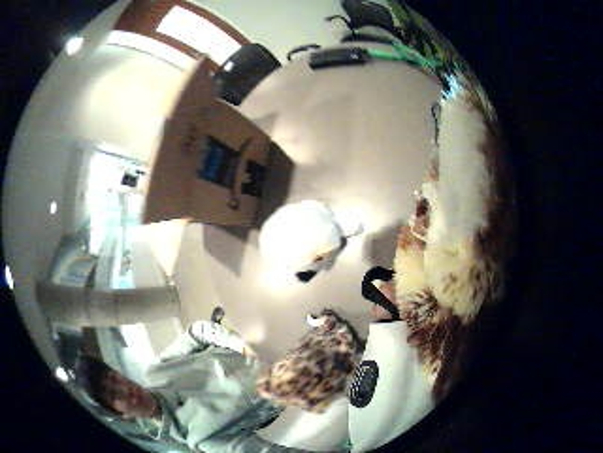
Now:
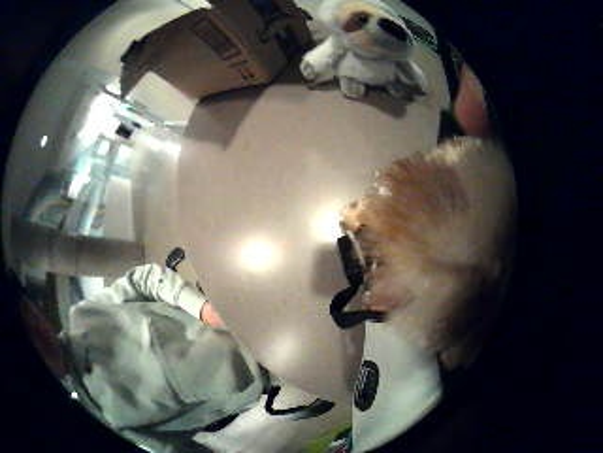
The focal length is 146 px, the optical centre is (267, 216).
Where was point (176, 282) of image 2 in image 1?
[224, 332]
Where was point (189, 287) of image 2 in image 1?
[233, 334]
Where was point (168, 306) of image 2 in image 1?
[225, 349]
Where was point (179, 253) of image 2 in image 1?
[220, 311]
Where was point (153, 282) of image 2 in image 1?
[208, 334]
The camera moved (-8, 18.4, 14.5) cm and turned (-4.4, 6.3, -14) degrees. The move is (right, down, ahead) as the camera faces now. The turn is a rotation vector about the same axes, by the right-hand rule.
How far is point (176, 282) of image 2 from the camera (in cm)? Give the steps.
In image 1: (224, 332)
Lens distortion: too large to triangulate
Estimated depth ≈ 31.9 cm
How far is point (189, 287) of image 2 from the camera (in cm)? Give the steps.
In image 1: (233, 334)
Lens distortion: too large to triangulate
Estimated depth ≈ 31.9 cm
